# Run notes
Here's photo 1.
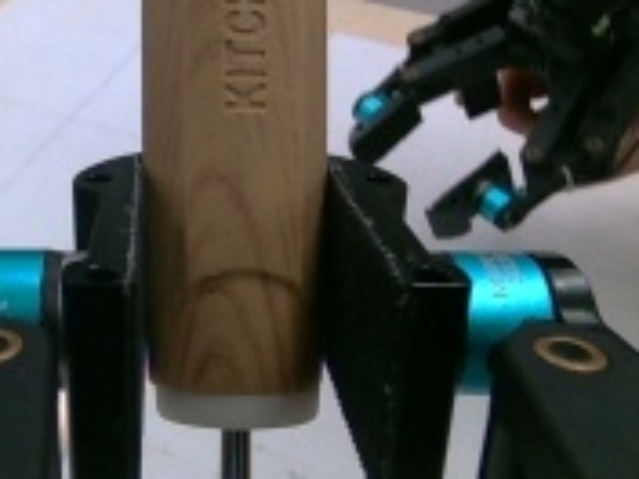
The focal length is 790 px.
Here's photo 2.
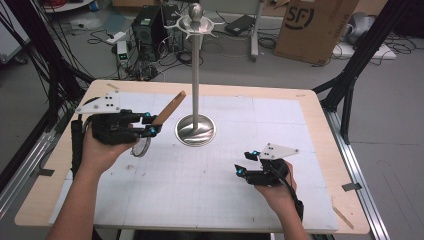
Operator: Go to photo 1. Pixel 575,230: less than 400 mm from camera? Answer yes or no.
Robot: no
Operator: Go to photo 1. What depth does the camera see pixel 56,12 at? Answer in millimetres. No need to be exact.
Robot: 597 mm
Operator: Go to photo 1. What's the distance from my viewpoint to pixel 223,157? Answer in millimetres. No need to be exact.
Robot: 85 mm
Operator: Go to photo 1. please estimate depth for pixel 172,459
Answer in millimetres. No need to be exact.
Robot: 333 mm
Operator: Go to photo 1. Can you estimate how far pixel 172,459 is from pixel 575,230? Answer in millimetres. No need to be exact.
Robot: 278 mm
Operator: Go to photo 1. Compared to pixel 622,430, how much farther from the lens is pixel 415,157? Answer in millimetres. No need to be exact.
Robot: 454 mm
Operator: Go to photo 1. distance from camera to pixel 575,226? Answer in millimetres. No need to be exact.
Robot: 494 mm
